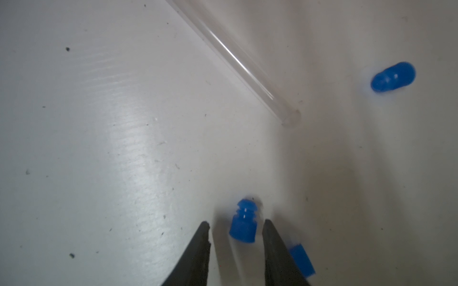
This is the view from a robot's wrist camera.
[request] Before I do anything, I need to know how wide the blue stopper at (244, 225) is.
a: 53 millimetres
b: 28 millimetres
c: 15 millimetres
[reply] c
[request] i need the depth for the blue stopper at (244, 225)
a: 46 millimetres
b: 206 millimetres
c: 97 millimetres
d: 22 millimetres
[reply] c
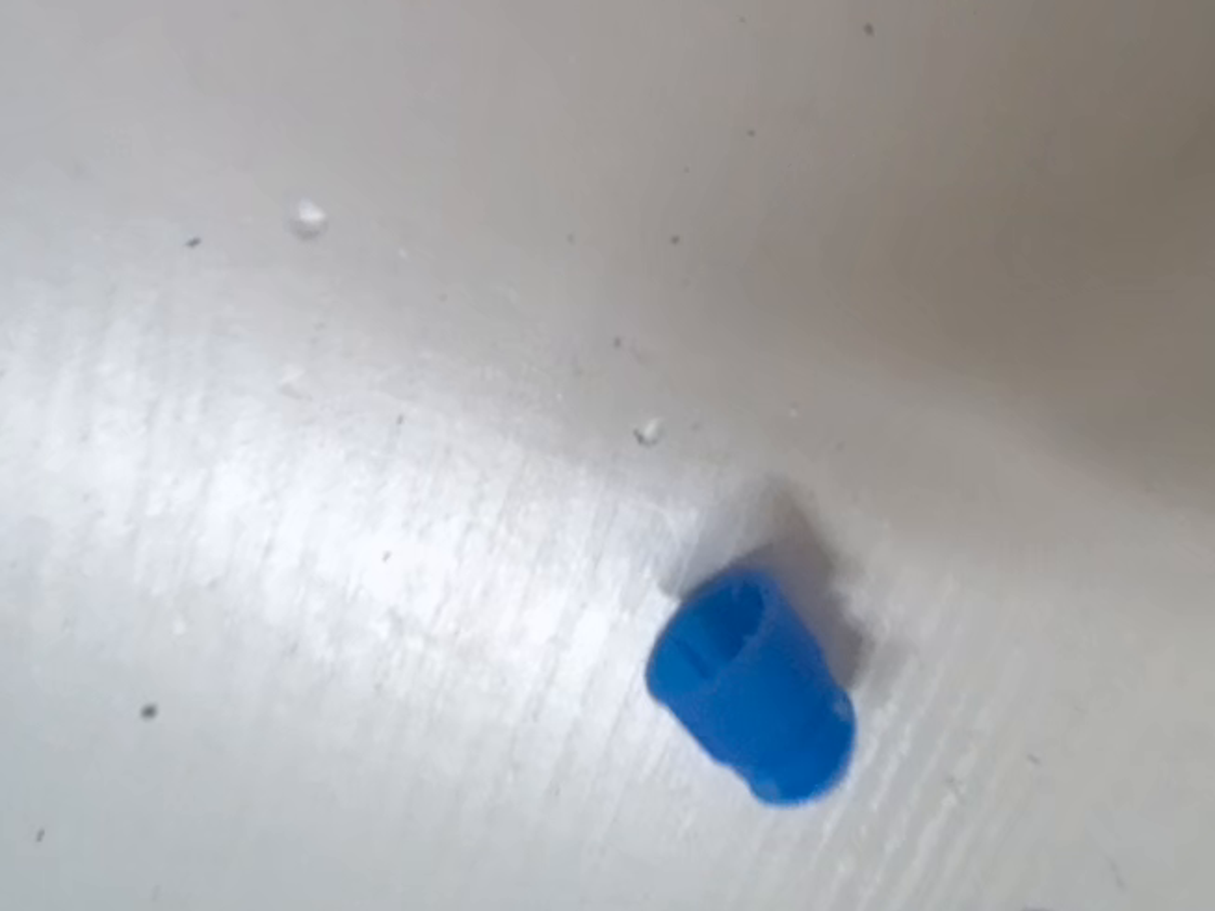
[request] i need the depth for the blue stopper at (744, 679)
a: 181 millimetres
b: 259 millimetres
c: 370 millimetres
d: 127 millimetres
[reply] d
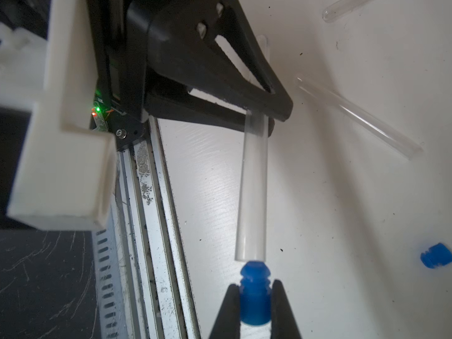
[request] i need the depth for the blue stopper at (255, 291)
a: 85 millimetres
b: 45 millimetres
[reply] a
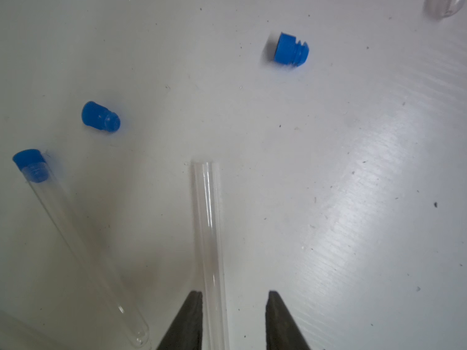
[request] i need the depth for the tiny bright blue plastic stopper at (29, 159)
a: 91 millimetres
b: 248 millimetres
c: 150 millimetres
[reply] c
